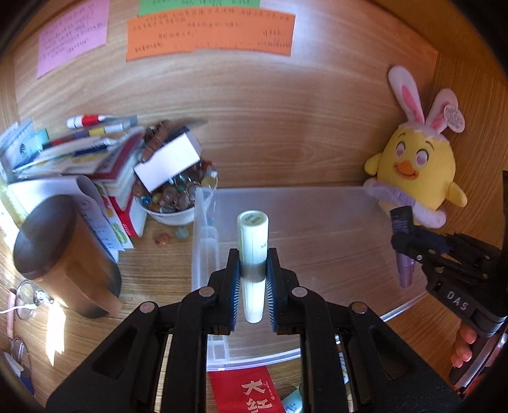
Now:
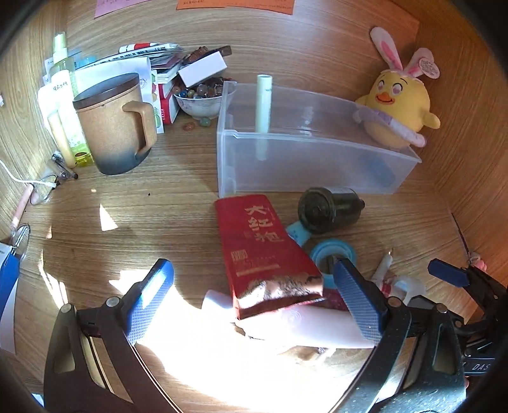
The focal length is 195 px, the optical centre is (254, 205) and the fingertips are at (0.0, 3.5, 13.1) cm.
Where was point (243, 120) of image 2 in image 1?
[227, 235]
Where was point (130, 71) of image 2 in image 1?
[66, 195]
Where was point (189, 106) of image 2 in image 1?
[157, 218]
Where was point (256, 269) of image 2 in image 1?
out of view
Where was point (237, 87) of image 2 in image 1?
[215, 194]
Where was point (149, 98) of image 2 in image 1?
[102, 218]
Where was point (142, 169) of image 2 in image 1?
[118, 314]
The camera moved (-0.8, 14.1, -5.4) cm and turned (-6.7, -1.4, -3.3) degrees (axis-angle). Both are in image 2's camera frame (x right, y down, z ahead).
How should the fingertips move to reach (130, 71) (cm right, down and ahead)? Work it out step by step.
In image 1: (66, 195)
Lens distortion: too large to triangulate
Depth by eye: about 17.0 cm
Right of the camera: about -16.0 cm
Down from the camera: about -17.3 cm
Offset = (right, down, depth) - fingertips = (-16.0, -17.3, 17.0) - (0.0, 3.5, 13.1) = (-16.0, -20.8, 3.9) cm
Is that point where the fingertips would close? no
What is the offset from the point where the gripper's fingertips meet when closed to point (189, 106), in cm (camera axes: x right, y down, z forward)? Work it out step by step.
In image 1: (157, 218)
Lens distortion: too large to triangulate
Depth by eye: about 26.8 cm
Right of the camera: about -10.2 cm
Down from the camera: about -15.6 cm
Offset = (right, down, depth) - fingertips = (-10.2, -15.6, 26.8) - (0.0, 3.5, 13.1) = (-10.2, -19.1, 13.7) cm
Is that point where the fingertips would close? no
